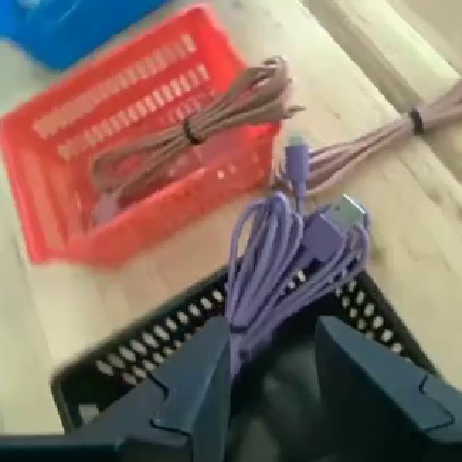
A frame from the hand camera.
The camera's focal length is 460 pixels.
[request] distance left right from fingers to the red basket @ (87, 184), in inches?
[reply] Left 4.6 in.
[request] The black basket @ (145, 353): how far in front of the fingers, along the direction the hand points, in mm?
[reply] 109 mm.
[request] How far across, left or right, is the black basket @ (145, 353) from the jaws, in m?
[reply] Left 0.058 m.
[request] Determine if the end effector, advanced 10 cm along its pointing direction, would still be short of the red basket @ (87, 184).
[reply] Yes.
